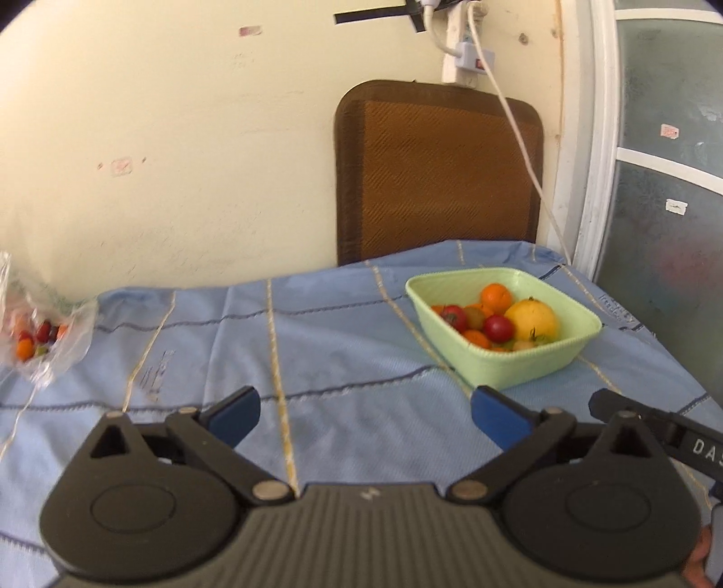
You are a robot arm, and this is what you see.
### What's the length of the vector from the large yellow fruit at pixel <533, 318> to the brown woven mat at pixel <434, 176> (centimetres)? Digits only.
28.7

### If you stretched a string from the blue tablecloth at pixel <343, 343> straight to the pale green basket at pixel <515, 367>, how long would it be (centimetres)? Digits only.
17.6

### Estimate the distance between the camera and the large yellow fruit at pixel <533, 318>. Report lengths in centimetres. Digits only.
29.7

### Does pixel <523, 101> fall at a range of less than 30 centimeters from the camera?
no

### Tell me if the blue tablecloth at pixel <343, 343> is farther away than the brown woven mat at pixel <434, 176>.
no

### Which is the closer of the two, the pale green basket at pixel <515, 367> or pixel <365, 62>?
pale green basket at pixel <515, 367>

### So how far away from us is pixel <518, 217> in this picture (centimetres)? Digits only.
56.1

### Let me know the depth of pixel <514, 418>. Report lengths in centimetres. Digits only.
10.1

